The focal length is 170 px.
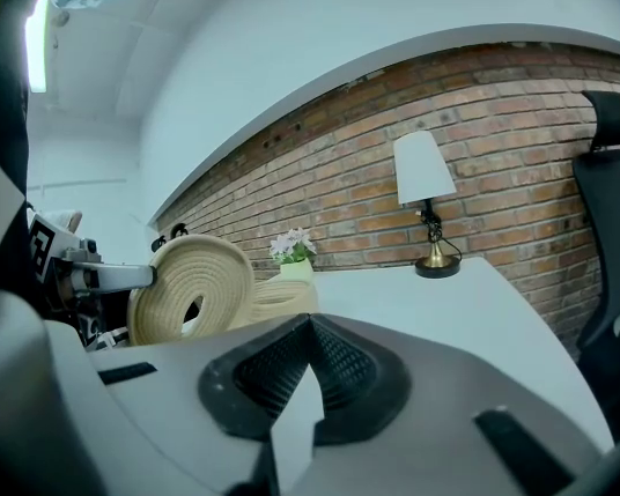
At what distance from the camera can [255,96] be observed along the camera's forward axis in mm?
549

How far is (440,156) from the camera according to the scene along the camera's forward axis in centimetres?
34.3

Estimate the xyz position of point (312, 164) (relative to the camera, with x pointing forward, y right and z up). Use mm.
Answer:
(656, 13, 336)

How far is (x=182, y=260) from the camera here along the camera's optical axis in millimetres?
194

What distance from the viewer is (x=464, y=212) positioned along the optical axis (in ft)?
1.42

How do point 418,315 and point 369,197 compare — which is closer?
point 418,315

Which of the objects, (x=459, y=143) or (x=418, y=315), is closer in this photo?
(x=418, y=315)

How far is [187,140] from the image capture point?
87.7cm

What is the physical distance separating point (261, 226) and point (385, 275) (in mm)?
632

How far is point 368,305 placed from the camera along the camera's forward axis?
1.320 feet

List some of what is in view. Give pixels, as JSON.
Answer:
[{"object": "office chair", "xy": [617, 205]}]

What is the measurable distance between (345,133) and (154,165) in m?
1.97

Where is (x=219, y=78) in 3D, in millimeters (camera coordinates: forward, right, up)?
(626, -499, 918)

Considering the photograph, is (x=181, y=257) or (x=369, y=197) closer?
(x=181, y=257)

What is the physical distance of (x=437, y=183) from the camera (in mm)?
347

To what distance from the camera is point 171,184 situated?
1109 mm

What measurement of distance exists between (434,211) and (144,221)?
3057mm

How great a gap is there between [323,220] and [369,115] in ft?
1.43
